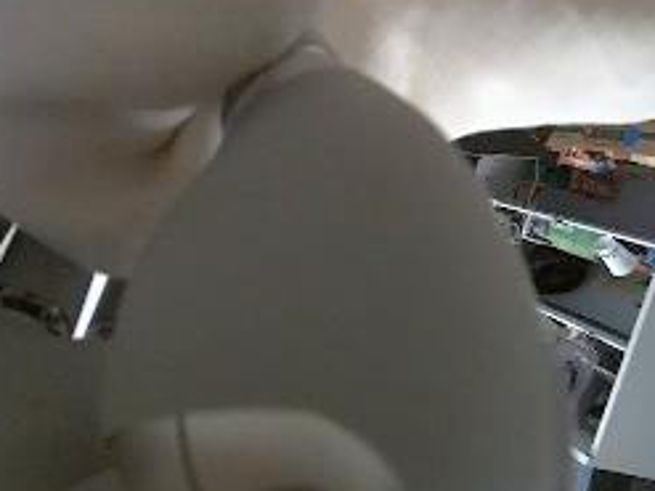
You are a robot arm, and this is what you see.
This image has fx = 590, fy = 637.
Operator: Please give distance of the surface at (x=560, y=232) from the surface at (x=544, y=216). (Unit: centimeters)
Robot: around 7.9 centimeters
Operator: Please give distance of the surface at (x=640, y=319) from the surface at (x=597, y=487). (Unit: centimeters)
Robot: around 72.3 centimeters
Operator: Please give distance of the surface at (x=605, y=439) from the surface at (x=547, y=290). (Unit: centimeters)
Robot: around 68.9 centimeters
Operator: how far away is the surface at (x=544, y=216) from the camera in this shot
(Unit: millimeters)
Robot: around 2288 millimeters
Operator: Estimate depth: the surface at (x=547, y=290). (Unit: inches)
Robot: around 99.3 inches
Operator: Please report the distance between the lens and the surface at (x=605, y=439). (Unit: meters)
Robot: around 1.940 meters
